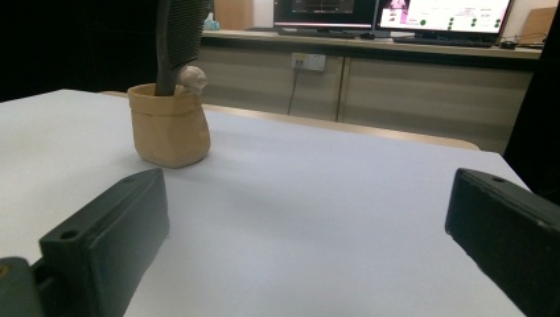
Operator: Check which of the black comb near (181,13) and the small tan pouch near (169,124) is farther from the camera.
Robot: The small tan pouch sits farther back.
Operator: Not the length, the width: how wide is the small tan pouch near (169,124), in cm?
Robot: 7.4 centimetres, roughly.
